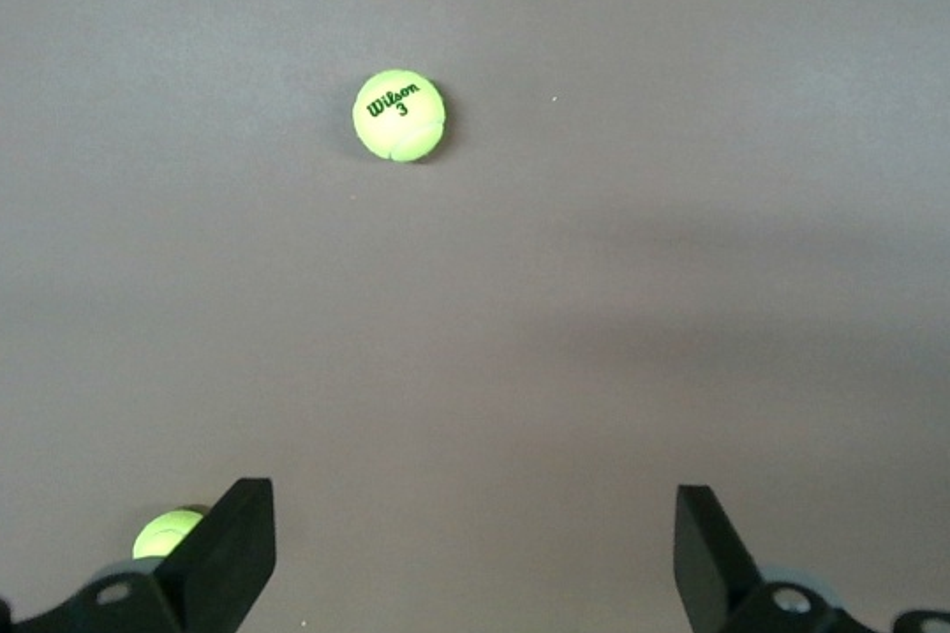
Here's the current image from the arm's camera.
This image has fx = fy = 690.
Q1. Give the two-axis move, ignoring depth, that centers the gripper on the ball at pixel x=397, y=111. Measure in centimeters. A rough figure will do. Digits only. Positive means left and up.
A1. (+8, +14)

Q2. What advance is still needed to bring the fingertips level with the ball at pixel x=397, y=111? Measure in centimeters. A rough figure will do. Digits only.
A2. 34

